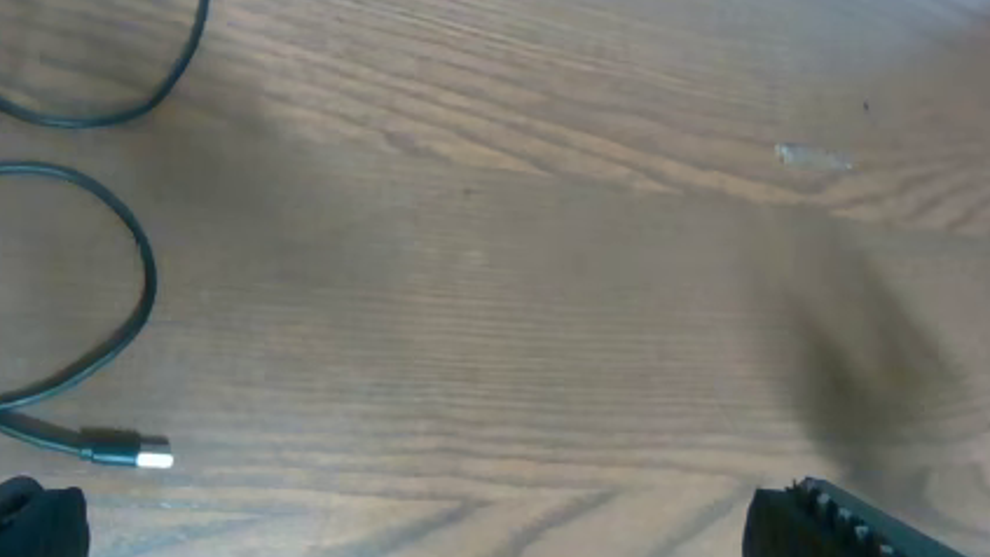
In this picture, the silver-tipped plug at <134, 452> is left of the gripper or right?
left
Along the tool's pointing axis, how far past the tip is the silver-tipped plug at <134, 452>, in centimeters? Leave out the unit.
17.0
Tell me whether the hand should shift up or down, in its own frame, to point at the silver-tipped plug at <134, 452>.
down
